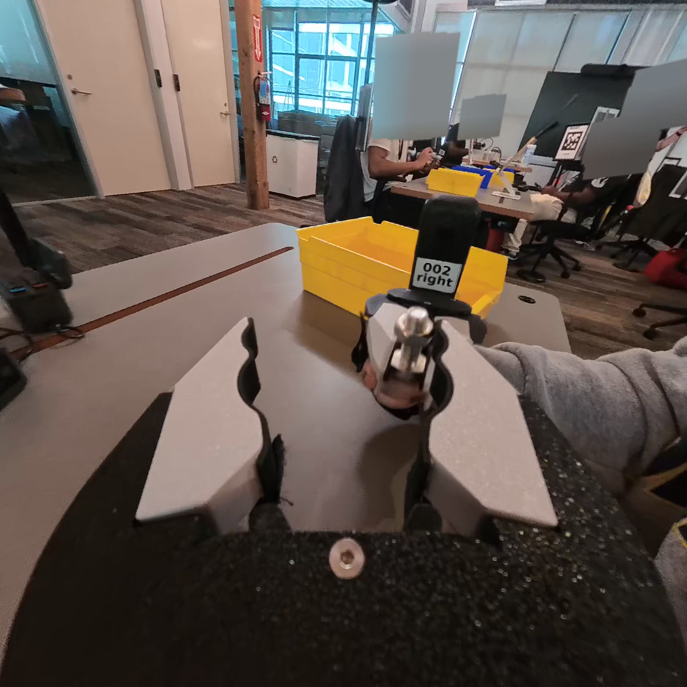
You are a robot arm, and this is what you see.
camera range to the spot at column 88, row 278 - 0.49 m.
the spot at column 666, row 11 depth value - 4.21 m.
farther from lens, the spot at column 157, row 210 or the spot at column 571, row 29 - The spot at column 571, row 29.
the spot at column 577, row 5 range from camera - 4.34 m.
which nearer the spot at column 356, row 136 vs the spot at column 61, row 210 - The spot at column 356, row 136.
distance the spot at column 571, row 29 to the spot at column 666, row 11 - 1.09 m.
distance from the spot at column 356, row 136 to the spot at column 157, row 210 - 2.41 m.
